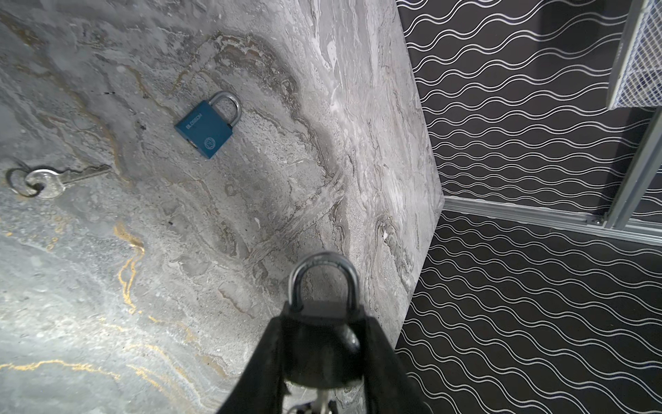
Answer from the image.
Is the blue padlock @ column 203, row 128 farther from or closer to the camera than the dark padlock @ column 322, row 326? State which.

Farther.

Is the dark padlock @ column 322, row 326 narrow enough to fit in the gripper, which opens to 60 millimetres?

Yes.

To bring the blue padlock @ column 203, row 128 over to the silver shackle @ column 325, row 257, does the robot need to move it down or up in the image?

Down.

